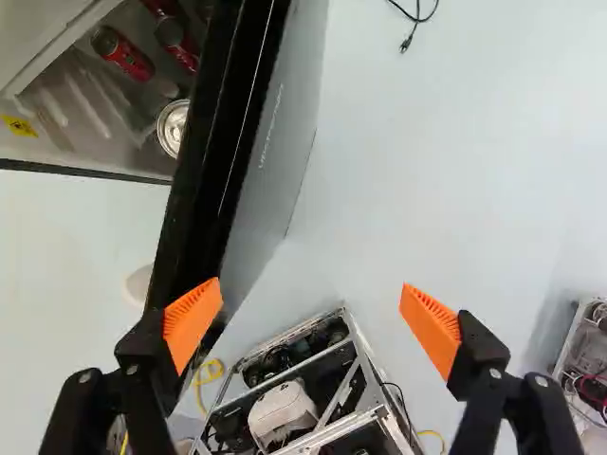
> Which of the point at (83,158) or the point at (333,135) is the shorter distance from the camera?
The point at (83,158).
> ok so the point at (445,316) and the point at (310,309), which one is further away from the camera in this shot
The point at (310,309).
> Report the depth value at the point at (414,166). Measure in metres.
0.938 m.
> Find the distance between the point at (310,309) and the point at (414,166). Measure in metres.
0.751 m.
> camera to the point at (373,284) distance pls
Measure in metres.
0.992 m.
